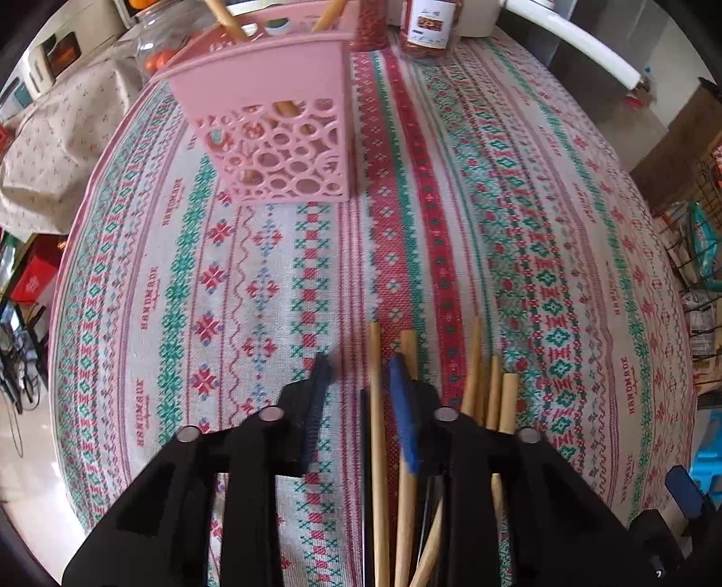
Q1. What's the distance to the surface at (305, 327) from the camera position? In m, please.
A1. 0.133 m

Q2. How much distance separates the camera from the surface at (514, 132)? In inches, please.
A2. 7.1 in

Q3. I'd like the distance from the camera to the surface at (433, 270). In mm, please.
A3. 142 mm

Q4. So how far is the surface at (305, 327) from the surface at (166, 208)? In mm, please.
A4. 138 mm

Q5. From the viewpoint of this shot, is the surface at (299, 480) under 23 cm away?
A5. yes

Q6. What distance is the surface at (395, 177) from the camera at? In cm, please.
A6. 16.1 cm

